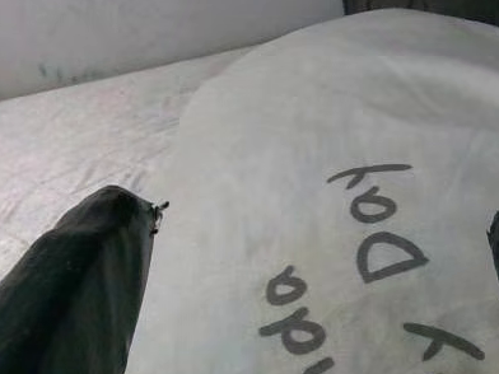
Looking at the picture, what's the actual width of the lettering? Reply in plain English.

It measures about 21 mm.

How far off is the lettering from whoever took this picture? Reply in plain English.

The camera is 182 mm from the lettering.

